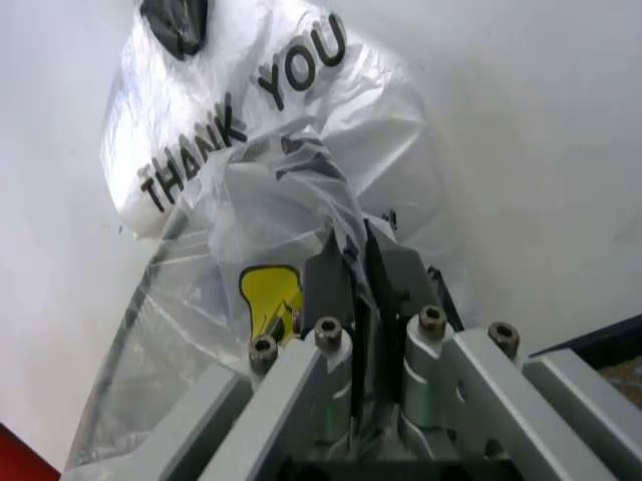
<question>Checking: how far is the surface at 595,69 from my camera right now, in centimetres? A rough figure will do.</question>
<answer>31 centimetres</answer>
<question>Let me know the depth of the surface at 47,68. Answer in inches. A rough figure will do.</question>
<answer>14 inches</answer>
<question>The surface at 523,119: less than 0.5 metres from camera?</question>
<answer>yes</answer>
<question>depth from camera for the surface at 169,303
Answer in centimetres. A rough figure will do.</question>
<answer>21 centimetres</answer>
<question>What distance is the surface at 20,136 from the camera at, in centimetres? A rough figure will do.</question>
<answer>41 centimetres</answer>
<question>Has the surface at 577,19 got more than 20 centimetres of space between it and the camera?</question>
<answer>yes</answer>
